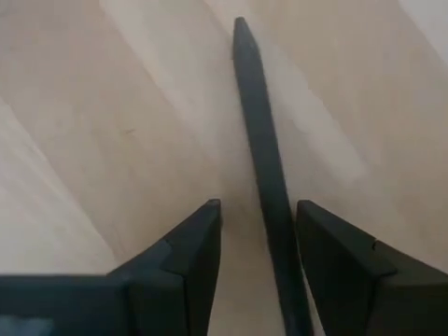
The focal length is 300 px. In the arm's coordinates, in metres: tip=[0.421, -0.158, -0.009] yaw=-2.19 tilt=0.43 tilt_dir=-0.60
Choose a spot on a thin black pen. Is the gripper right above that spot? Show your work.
Thin black pen: at (263, 168)
Where the gripper would land: (261, 217)
Offset right in the image: about 0.001 m
Offset up in the image: about 0.018 m
Image right, in the arm's axes = (cos(yaw), sin(yaw)) = (cos(-2.19), sin(-2.19)) = (-0.580, -0.814)
Image up, in the arm's axes = (-sin(yaw), cos(yaw)) = (0.814, -0.580)
Move = offset right * image right + offset up * image up = 0.001 * (-0.580, -0.814) + 0.018 * (0.814, -0.580) = (0.014, -0.011) m
Goal = tip + move = (0.421, -0.158) + (0.014, -0.011) = (0.435, -0.169) m
Distance to move = sqrt(0.014^2 + (-0.011)^2) = 0.018 m
Lined up (within 0.02 m)? 0.018 < 0.02, so yes
